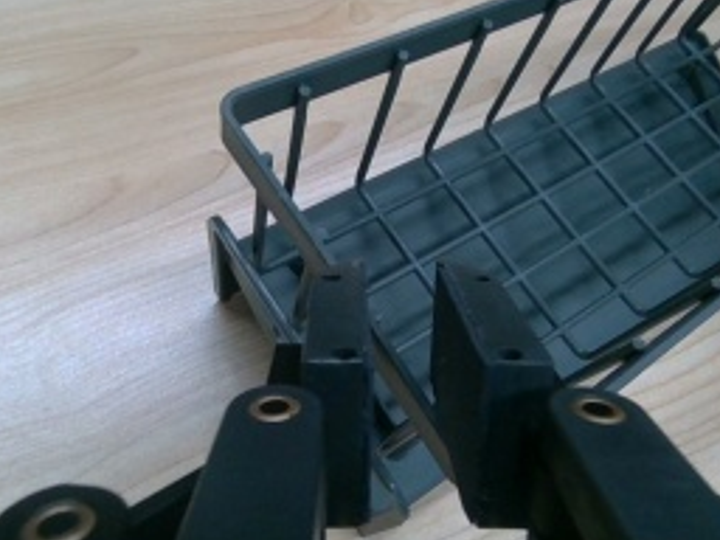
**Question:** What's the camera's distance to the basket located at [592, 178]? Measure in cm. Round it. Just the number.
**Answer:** 24

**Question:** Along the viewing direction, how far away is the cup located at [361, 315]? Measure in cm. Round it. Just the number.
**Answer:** Can't see any cup

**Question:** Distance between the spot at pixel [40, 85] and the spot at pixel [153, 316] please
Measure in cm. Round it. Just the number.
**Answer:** 11

